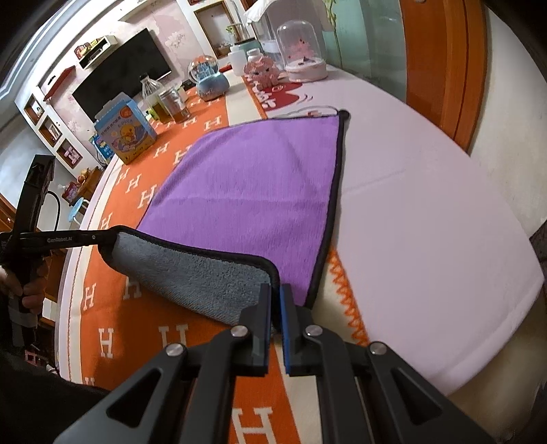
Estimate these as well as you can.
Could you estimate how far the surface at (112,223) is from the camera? roughly 343mm
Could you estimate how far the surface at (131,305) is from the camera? roughly 221mm
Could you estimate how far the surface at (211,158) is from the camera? roughly 313mm
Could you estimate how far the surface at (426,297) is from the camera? roughly 137mm
